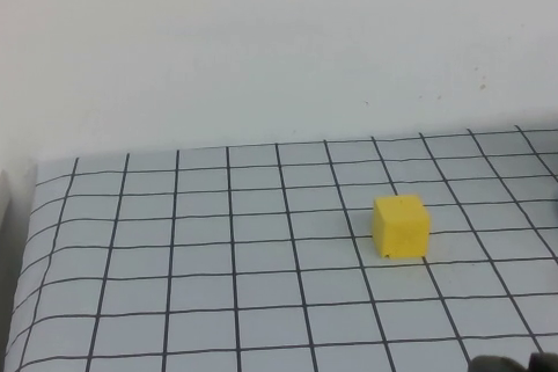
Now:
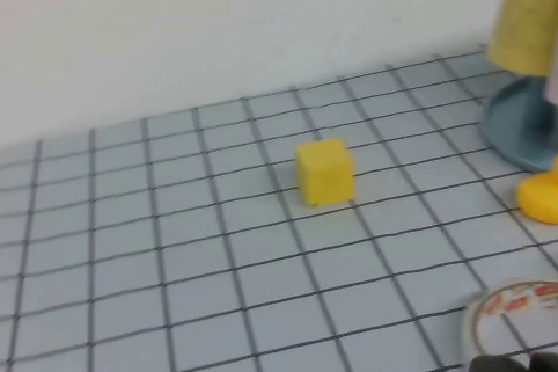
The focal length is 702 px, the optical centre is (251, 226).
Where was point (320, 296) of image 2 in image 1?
[386, 345]
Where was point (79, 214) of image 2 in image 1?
[161, 229]
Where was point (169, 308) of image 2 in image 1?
[239, 333]
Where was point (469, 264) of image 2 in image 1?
[536, 340]
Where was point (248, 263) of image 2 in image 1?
[318, 302]
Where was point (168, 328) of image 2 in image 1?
[238, 352]
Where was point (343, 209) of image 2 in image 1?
[415, 264]
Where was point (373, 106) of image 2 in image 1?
[451, 167]
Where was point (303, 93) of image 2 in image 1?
[383, 144]
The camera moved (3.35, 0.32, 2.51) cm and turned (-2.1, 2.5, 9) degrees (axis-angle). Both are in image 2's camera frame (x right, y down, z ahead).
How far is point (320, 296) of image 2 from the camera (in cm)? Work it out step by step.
In image 1: (386, 345)
Lens distortion: small
With the camera's turn undone = (386, 345) rotated by (2.1, -2.5, -9) degrees = (369, 298)
Disparity in x = 369 - 320 = 49 px
Pixels from centre = 369 - 251 = 118 px
Depth = (focal length · move right - pixels from centre · move ahead) / disparity = (702 · 3.35 - 118 · 2.51) / 49 = (2351.7 - 296.18) / 49 = 2055.52 / 49 = 41.9 cm
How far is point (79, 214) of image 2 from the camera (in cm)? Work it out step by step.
In image 1: (161, 229)
Lens distortion: small
With the camera's turn undone = (161, 229) rotated by (2.1, -2.5, -9) degrees = (129, 220)
Disparity in x = 129 - 79 = 50 px
Pixels from centre = 129 - 251 = -122 px
Depth = (focal length · move right - pixels from centre · move ahead) / disparity = (702 · 3.35 - (-122) · 2.51) / 50 = (2351.7 - (-306.22)) / 50 = 2657.92 / 50 = 53.2 cm
